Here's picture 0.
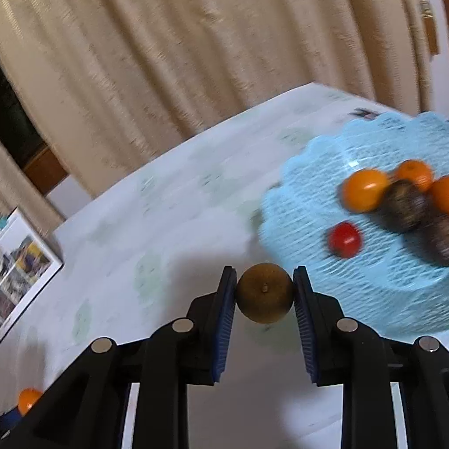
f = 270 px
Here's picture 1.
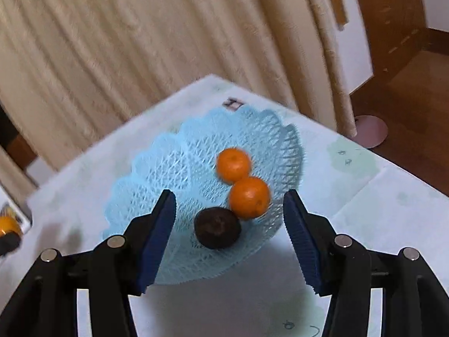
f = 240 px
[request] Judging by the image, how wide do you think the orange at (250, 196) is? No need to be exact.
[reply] around 0.04 meters
